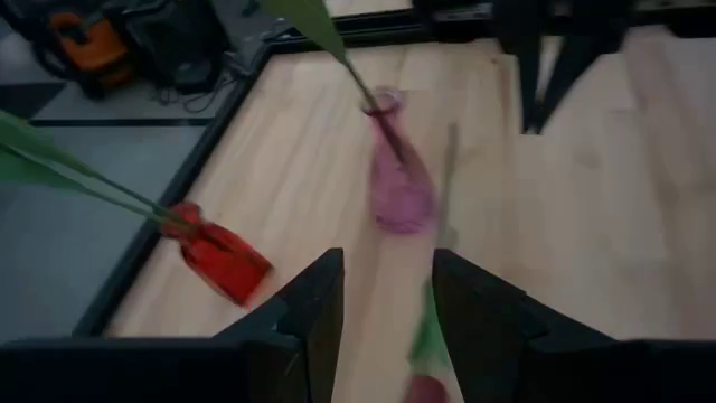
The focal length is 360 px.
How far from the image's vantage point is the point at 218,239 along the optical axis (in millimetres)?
321

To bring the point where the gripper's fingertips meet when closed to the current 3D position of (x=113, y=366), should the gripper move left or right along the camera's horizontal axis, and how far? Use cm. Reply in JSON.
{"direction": "left", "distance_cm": 3.4}

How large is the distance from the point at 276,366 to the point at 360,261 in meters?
0.320

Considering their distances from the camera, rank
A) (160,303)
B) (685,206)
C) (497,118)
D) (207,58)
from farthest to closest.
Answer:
1. (207,58)
2. (497,118)
3. (160,303)
4. (685,206)

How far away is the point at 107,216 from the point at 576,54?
2028 mm

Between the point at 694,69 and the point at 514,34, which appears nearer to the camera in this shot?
the point at 514,34

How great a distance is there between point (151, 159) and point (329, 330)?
7.101 feet

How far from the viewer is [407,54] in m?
0.555

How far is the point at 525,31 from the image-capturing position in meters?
0.221

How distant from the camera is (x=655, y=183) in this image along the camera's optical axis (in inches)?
13.42

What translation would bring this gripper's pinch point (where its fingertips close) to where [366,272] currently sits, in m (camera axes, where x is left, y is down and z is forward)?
(0.004, 0.047, 0.244)

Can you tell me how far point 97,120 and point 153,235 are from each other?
242.8 centimetres

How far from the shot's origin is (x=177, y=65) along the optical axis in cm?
217.8

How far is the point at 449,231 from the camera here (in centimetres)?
36.0

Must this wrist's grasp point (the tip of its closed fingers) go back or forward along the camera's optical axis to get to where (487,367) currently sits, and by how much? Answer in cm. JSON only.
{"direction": "back", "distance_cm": 3.7}

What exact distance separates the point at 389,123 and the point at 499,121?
0.214 m

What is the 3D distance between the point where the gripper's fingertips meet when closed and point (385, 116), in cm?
18.3

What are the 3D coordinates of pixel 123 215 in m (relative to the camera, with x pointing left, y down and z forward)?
(1.125, 0.052, 1.708)

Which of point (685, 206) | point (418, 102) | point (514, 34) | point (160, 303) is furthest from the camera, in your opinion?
point (418, 102)

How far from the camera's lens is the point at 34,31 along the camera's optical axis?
227.5cm

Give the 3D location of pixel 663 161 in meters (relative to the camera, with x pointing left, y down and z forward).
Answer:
(-0.299, -0.042, 0.352)

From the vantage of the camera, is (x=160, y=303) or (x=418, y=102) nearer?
(x=160, y=303)

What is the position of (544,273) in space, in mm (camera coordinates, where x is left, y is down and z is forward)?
(-161, 60, 314)

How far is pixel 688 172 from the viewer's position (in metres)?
0.339

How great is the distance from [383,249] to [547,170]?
7.51 inches

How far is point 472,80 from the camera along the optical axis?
1.600 ft
